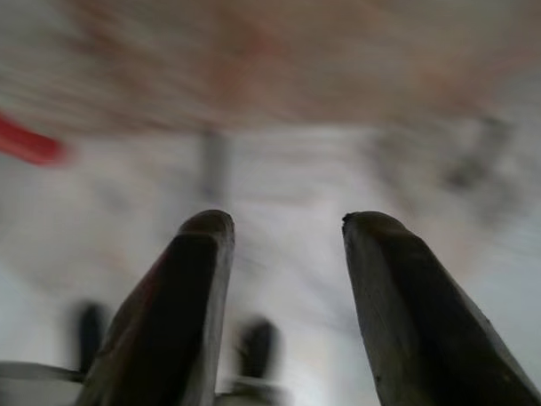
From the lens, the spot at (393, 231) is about 8 centimetres away.
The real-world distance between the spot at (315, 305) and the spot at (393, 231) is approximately 60 centimetres.
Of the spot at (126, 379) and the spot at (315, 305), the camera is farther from the spot at (315, 305).
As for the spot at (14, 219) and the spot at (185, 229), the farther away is the spot at (14, 219).
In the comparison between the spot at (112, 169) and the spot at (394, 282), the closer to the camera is the spot at (394, 282).
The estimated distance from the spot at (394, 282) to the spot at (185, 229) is 5 centimetres.
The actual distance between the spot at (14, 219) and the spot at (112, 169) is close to 22 centimetres.
